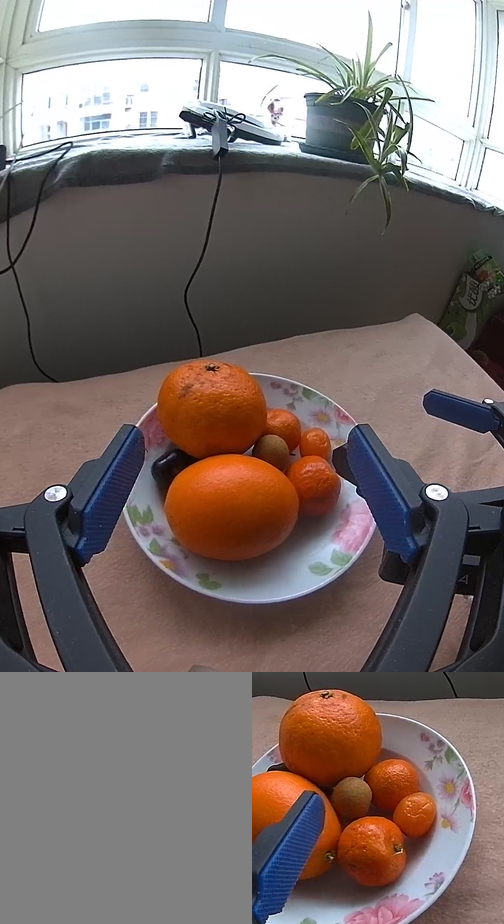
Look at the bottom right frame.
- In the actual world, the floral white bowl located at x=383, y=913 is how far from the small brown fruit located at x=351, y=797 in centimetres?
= 7.1
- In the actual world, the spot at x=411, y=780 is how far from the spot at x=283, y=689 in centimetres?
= 43.8
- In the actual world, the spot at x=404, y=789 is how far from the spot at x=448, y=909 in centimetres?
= 8.0
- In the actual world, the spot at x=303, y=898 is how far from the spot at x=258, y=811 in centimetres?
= 6.0
